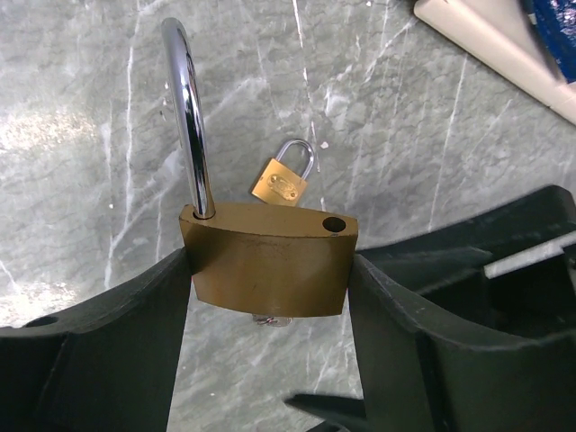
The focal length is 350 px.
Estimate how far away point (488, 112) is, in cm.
37.0
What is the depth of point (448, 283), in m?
0.168
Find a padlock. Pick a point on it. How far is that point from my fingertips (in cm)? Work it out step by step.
Where the fingertips would meet: pixel (272, 260), depth ≈ 14.9 cm
Padlock: pixel (281, 186), depth ≈ 26.2 cm
Ahead = object depth - fingertip depth = 26.2 - 14.9 = 11.3 cm
Right of the fingertips ≈ 0.2 cm
Down from the fingertips ≈ -4.1 cm
Total distance = √(ahead² + right² + down²) = √(11.3² + 0.2² + (-4.1)²) = 12.0 cm
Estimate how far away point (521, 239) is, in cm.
14.5
